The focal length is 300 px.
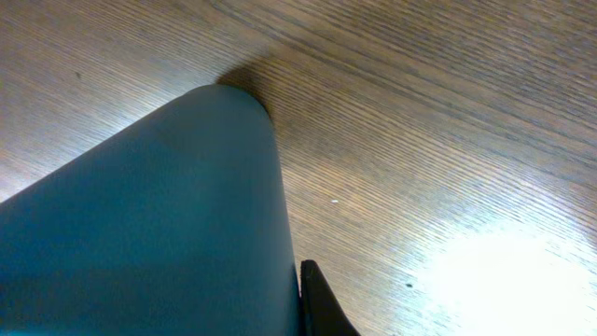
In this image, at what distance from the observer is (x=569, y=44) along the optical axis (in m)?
0.14

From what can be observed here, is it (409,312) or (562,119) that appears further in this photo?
(409,312)

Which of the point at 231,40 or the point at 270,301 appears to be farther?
the point at 231,40

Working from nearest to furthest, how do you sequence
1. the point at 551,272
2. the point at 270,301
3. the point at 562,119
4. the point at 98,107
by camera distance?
1. the point at 270,301
2. the point at 562,119
3. the point at 551,272
4. the point at 98,107

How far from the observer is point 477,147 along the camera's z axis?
0.17 meters

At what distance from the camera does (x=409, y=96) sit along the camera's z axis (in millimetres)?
169

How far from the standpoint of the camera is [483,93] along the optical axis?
15.9 cm

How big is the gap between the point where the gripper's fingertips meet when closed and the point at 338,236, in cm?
13.1

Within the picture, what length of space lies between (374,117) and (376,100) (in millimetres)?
10

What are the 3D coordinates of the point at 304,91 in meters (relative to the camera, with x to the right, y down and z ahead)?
(0.003, -0.047, 0.184)

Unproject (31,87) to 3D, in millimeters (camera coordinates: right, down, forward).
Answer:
(-216, -66, 241)

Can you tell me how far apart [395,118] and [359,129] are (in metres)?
0.02

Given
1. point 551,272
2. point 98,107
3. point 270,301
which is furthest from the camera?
point 98,107

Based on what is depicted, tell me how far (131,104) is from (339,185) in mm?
163

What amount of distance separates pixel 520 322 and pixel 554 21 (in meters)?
0.20

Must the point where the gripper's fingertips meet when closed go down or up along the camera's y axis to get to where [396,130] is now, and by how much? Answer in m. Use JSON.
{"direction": "up", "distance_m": 0.056}

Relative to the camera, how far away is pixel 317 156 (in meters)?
0.20

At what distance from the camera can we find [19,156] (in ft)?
0.92

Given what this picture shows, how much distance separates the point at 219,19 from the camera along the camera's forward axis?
0.588ft

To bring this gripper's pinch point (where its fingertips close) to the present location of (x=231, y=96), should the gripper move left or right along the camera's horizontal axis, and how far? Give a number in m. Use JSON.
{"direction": "left", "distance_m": 0.039}

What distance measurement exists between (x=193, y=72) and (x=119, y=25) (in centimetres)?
5.8

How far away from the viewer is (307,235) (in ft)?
0.75

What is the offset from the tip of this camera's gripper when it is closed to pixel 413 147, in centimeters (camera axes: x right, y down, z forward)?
(6.9, -4.6, 8.5)

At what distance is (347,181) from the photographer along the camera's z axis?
0.20m

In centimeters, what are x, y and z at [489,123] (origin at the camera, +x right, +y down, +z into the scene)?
(10.4, -2.5, 16.4)

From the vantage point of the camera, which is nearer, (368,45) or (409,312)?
(368,45)

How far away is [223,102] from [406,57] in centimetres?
10.1
